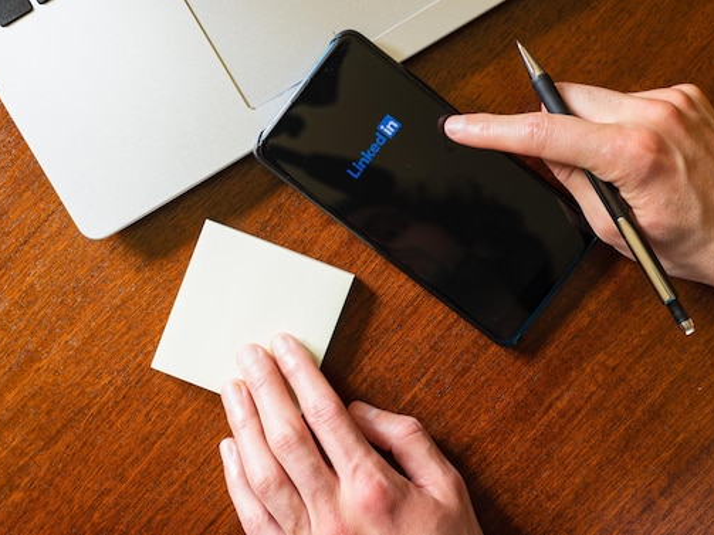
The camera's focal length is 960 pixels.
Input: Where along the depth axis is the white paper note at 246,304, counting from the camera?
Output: About 45.8 cm
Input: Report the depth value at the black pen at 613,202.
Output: About 42.0 cm
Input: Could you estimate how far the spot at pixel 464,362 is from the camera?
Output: About 46.8 cm
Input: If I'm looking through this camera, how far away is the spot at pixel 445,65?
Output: About 45.9 cm
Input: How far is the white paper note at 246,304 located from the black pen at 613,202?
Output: About 17.6 cm
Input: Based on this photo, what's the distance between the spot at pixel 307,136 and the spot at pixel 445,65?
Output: About 7.6 cm
